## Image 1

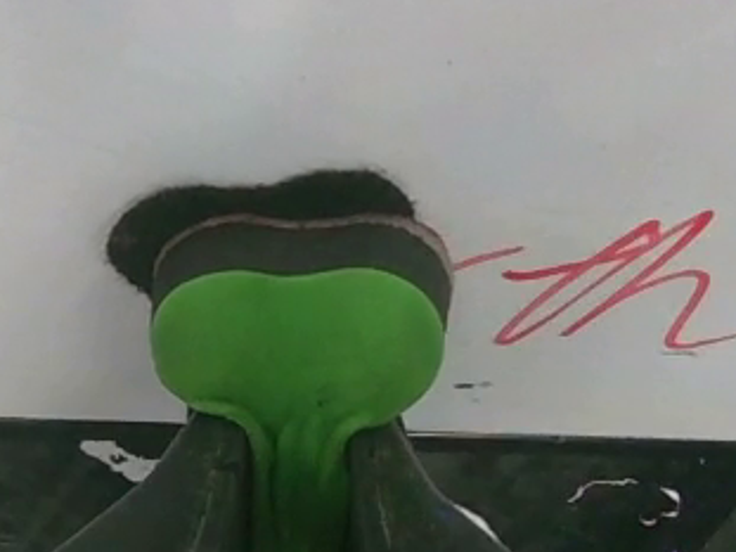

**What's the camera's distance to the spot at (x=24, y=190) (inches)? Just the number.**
5.0

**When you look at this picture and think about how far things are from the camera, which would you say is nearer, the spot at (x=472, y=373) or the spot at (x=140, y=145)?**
spot at (x=140, y=145)

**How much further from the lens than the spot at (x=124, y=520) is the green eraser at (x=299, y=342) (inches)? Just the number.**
1.0

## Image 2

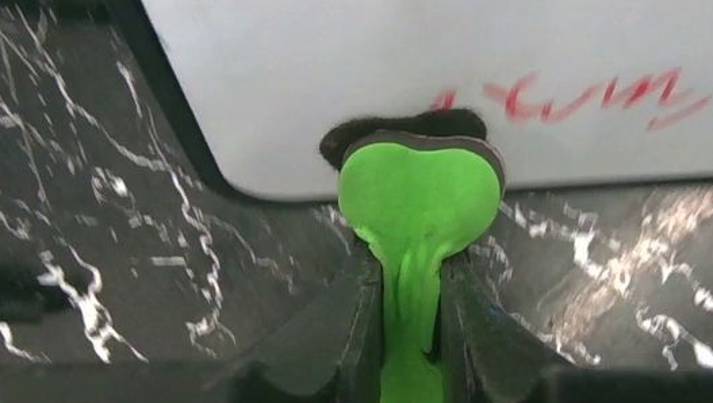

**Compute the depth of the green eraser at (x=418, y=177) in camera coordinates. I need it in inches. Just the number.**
4.8

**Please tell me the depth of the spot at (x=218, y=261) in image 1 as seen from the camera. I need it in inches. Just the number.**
4.8

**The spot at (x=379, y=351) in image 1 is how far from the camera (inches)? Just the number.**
4.8

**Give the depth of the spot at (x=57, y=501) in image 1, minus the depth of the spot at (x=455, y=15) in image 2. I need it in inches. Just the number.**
2.8

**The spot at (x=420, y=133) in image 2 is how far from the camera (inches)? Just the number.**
5.2

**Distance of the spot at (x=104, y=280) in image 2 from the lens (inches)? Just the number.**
12.0

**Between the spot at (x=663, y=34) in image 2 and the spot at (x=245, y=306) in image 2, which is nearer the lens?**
spot at (x=663, y=34) in image 2

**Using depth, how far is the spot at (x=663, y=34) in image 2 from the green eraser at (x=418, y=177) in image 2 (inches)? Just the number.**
2.2

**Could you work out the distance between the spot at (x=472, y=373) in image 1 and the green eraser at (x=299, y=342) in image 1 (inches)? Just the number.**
2.2

